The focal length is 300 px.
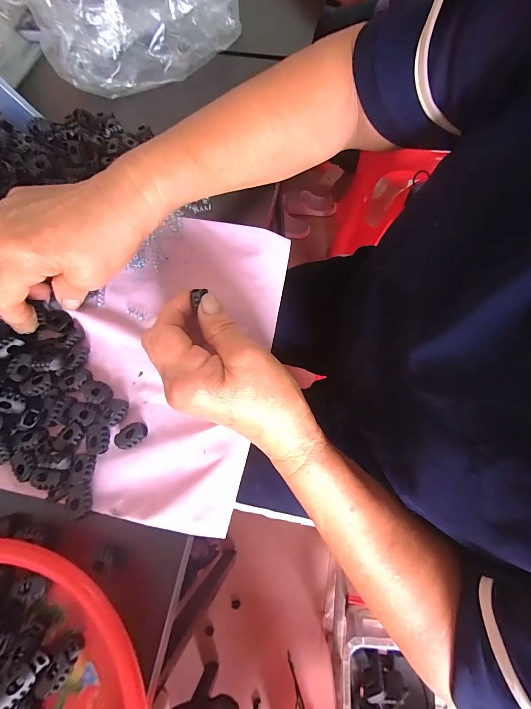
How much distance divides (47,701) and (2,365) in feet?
0.726

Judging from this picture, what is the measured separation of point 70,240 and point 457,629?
370 millimetres

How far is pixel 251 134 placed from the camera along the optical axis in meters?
0.229

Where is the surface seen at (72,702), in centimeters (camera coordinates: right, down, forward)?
(-11.4, 21.0, 22.3)

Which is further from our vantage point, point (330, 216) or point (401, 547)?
point (330, 216)

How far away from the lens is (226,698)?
0.781 m

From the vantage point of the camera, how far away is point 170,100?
374 mm

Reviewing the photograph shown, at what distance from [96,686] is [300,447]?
0.193m

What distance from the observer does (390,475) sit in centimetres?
25.1

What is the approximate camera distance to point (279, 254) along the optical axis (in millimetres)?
292

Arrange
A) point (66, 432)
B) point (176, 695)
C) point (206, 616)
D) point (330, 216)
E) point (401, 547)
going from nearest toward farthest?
point (401, 547) < point (66, 432) < point (176, 695) < point (206, 616) < point (330, 216)

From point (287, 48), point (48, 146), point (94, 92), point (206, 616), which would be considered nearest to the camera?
point (48, 146)

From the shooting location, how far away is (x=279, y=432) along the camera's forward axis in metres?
0.206

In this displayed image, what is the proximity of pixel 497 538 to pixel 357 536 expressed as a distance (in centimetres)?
8.7

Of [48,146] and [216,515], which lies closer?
[216,515]

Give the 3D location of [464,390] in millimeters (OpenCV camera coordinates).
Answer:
(124, 21, 176)

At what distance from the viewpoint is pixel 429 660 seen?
0.731 feet

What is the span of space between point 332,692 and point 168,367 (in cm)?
97.2

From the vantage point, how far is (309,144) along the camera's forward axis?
0.250 meters

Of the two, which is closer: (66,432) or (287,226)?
(66,432)

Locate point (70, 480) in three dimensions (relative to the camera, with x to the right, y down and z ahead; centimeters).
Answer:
(-13.8, 8.8, 24.9)

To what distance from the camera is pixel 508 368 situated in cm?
15.6

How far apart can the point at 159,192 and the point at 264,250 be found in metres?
0.105
